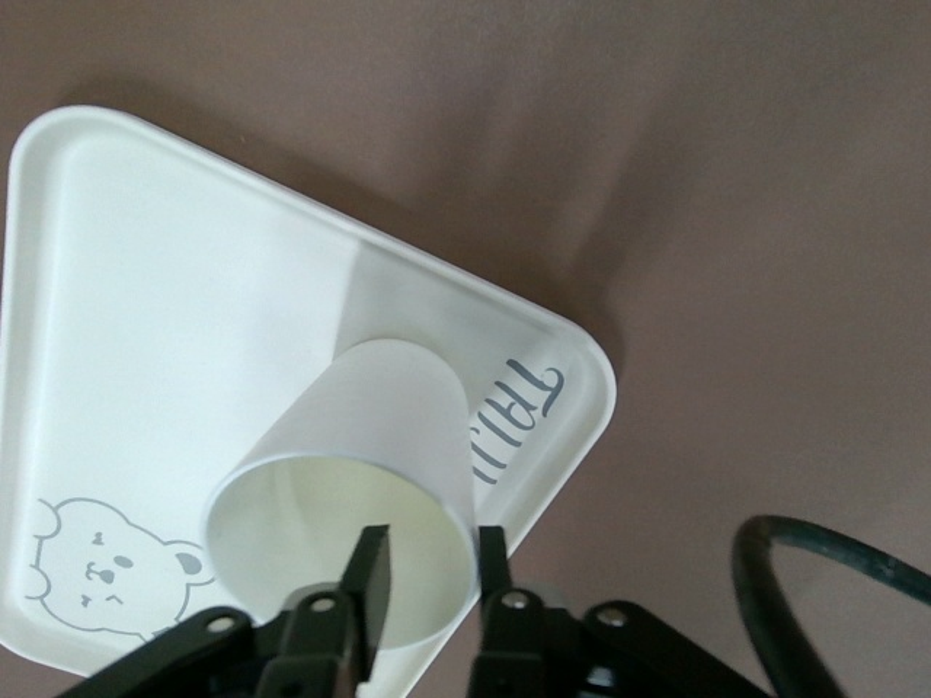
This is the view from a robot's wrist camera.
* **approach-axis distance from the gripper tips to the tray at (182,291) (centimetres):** 5.8
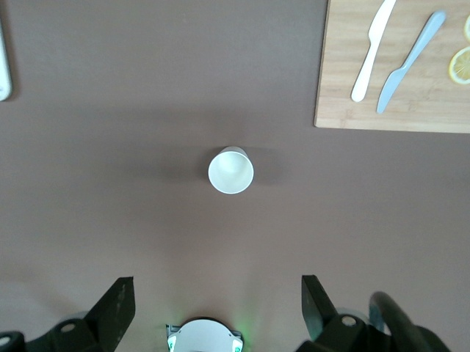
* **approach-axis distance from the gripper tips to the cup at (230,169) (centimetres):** 40.3
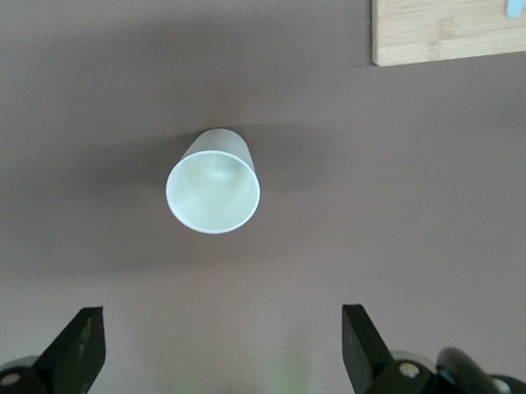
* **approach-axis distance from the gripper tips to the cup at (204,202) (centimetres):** 20.9
